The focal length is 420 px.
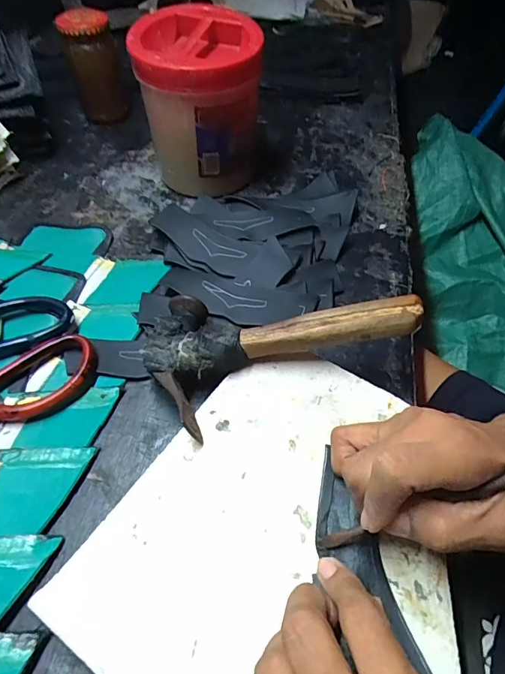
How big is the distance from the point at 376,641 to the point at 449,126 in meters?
1.035

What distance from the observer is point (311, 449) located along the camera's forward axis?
267 mm

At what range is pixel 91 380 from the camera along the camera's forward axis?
314mm

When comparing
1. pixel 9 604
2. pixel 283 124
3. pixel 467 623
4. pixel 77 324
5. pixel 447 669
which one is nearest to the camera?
pixel 447 669

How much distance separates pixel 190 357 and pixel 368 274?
0.195 meters

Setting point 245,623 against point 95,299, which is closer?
point 245,623

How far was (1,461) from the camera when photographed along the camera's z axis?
0.270 m

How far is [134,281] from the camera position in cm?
38.0

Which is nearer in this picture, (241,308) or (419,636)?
(419,636)

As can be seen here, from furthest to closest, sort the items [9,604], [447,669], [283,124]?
1. [283,124]
2. [9,604]
3. [447,669]

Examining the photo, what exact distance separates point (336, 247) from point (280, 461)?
222 millimetres

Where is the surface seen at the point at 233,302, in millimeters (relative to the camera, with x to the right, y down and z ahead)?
(-15, -29, 349)

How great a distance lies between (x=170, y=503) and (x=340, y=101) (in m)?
0.563

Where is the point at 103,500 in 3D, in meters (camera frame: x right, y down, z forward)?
(-0.095, 0.104, 0.271)

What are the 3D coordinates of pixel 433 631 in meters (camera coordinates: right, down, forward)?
(0.090, 0.146, 0.209)

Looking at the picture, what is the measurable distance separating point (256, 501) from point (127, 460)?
0.312ft

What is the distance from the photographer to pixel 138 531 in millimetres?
239

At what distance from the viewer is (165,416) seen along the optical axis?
0.306 meters

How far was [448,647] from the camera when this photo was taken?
0.206 meters

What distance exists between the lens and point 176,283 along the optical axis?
37.0 cm

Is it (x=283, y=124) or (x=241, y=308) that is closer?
(x=241, y=308)

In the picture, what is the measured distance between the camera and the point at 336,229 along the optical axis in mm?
406

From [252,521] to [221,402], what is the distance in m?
0.079
